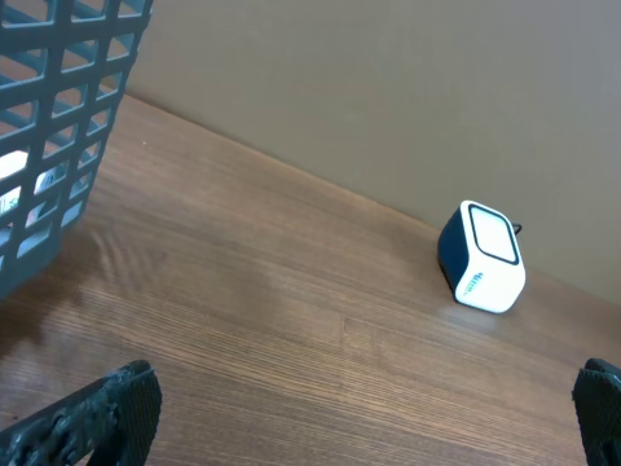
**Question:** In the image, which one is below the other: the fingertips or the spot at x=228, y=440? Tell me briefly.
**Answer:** The spot at x=228, y=440 appears below the fingertips in the image.

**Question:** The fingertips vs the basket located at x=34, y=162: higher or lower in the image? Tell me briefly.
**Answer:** In the image, the fingertips appear lower than the basket located at x=34, y=162.

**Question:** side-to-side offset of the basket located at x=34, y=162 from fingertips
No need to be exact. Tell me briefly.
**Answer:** Should be 17 cm left.

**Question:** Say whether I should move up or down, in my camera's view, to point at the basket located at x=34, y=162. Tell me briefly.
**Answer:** Up, toward the basket located at x=34, y=162.

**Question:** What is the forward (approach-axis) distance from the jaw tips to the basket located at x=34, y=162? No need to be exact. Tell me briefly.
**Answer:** 13 cm ahead.

